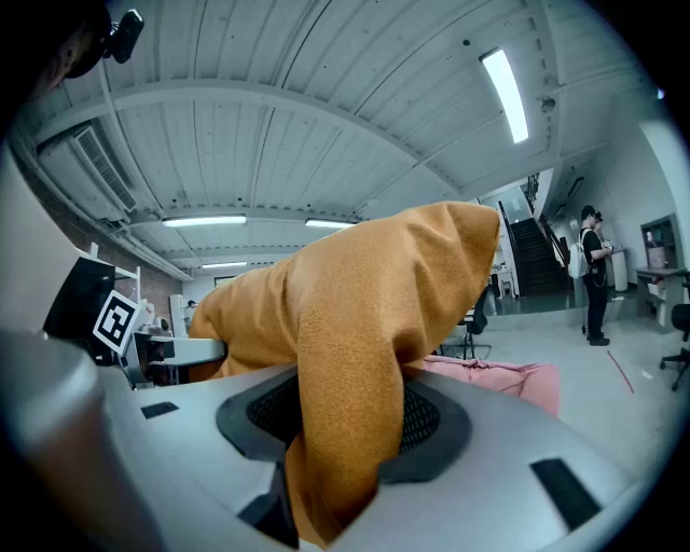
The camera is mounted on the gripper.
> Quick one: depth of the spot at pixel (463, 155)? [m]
Roughly 1.742 m
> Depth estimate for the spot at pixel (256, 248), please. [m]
Roughly 4.047 m
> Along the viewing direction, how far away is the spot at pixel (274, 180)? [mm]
Roughly 1915 mm
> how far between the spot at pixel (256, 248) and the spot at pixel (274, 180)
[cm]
Roughly 262.8 cm
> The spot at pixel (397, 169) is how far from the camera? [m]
Roughly 2.087 m
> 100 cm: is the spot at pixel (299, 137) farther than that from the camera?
Yes
